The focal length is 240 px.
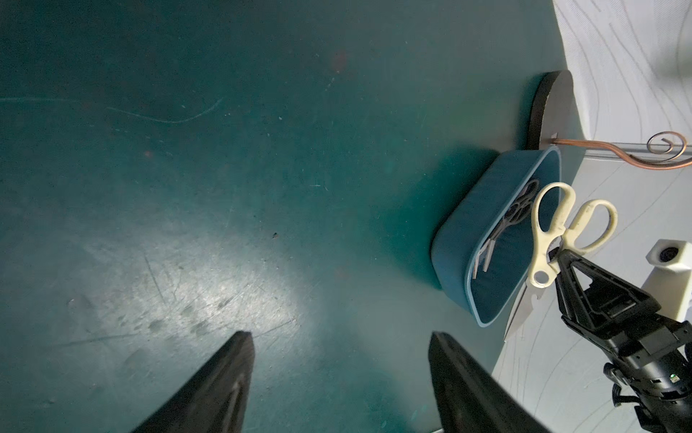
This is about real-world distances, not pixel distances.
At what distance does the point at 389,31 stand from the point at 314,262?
21.0 cm

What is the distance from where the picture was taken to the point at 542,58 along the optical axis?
0.384 metres

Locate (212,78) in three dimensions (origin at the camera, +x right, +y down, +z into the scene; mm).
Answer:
(-84, -79, 156)

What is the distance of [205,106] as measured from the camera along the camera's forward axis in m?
0.157

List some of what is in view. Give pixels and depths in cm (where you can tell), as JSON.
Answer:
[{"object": "green mat", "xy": [187, 150], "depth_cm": 15.7}, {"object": "cream-handled shears", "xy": [550, 224]}]

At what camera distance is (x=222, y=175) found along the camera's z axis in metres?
0.173

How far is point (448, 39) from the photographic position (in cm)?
26.2

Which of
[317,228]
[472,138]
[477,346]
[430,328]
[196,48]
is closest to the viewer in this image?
[196,48]

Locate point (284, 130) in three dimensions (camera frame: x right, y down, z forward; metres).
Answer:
(-0.045, -0.058, 0.188)

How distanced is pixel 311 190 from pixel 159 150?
10.9 cm

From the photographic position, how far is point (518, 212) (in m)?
0.370

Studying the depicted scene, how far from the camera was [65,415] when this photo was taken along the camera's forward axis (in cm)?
15.5

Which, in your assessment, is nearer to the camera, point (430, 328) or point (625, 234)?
point (430, 328)

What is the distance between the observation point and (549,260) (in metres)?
0.314

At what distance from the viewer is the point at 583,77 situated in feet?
1.574

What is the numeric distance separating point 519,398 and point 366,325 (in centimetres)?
64.0

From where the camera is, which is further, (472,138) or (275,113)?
(472,138)

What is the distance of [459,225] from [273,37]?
27.6cm
